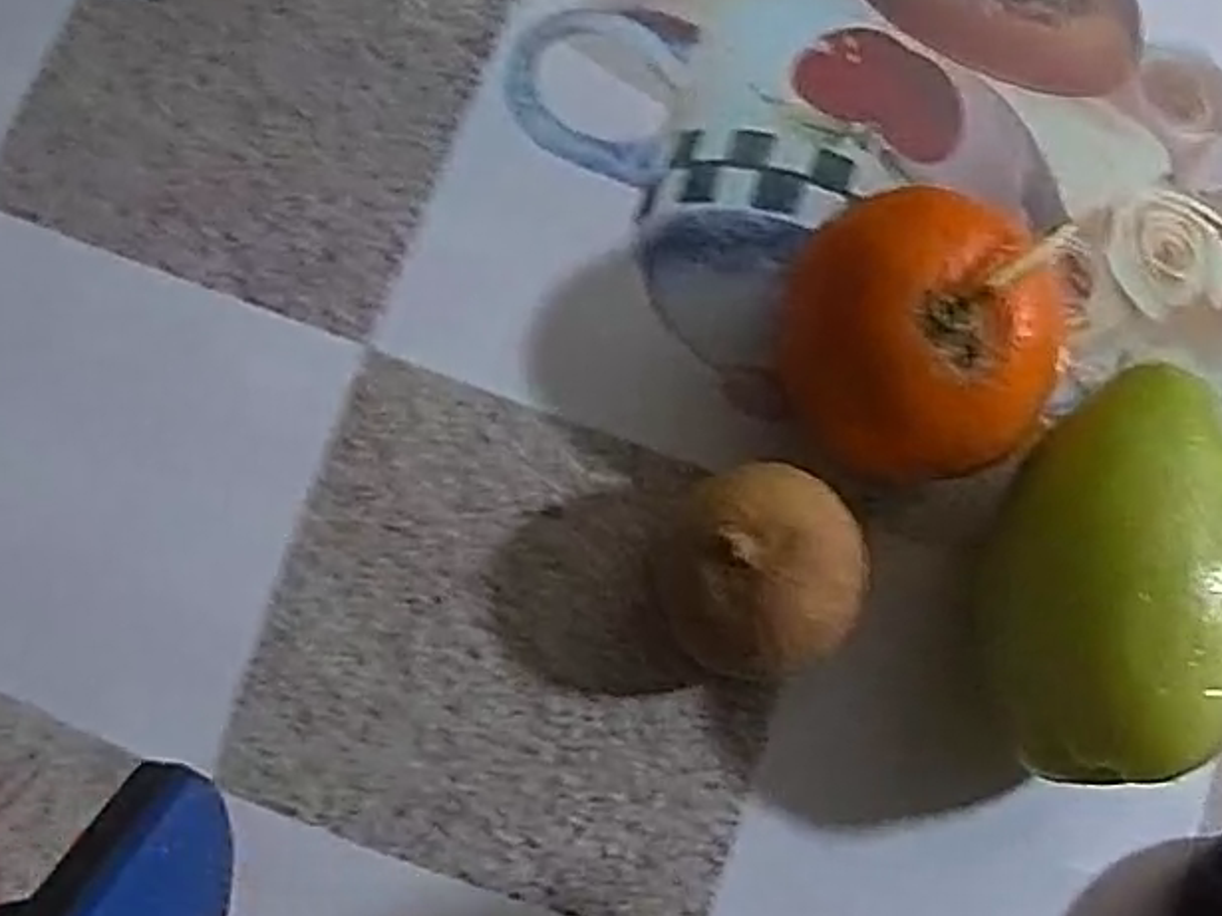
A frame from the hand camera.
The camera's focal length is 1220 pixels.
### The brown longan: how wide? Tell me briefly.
Roughly 2.4 cm.

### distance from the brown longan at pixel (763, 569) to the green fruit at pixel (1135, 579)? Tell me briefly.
Around 4.3 cm, point to point.

